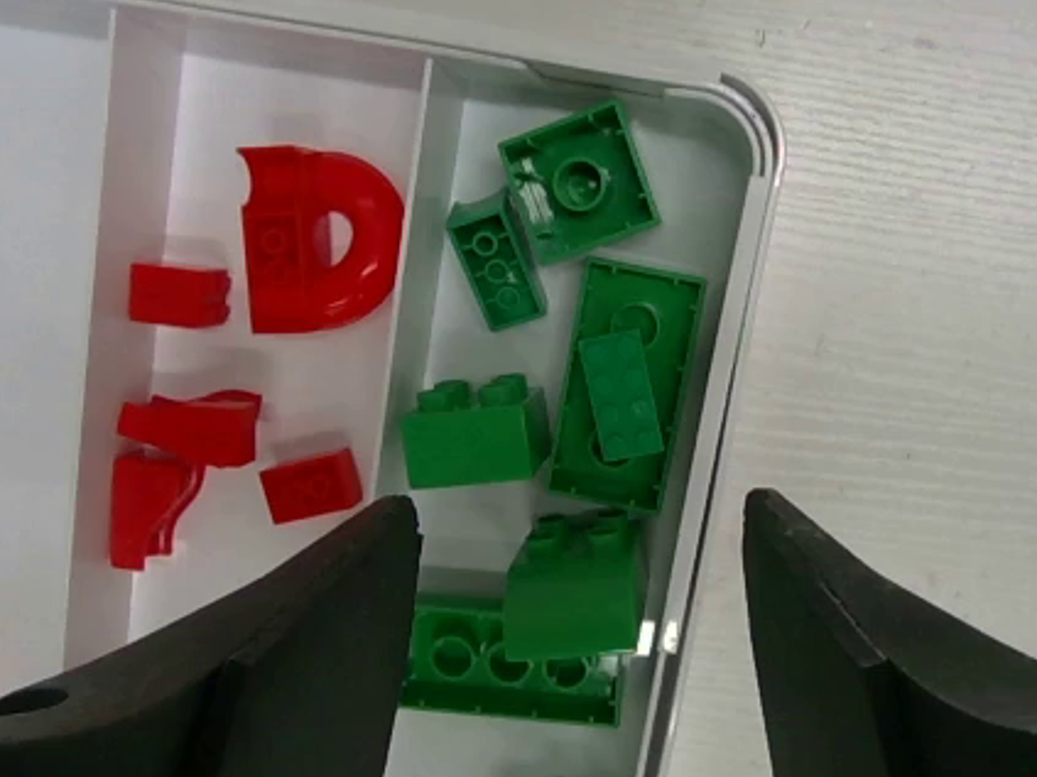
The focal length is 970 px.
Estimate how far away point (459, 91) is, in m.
0.25
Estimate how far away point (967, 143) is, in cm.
26.1
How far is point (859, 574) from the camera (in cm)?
10.5
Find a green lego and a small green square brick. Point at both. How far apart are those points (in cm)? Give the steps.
Green lego: pixel (577, 175), depth ≈ 24.7 cm
Small green square brick: pixel (621, 395), depth ≈ 24.2 cm
Offset across the image ≈ 5.7 cm
Depth offset = 24.7 − 24.2 = 0.5 cm
Distance = √(offset across the image² + depth offset²) = √(5.7² + 0.5²) = 5.7 cm
